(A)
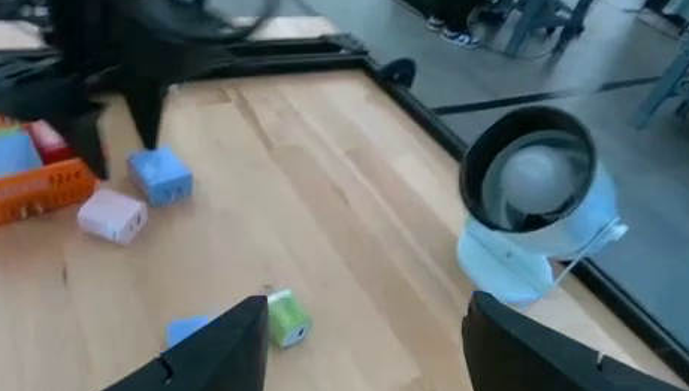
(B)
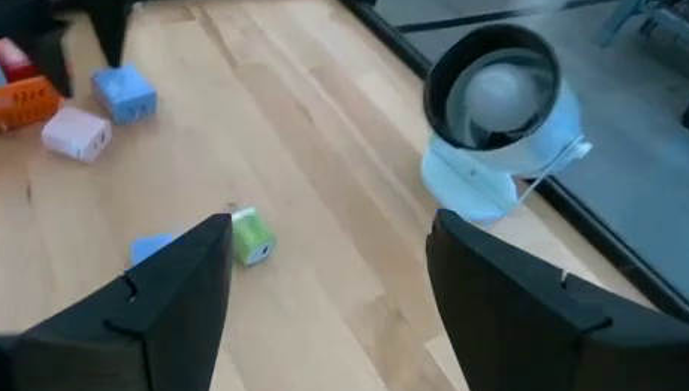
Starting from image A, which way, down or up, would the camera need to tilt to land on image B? down
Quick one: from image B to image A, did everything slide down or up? down
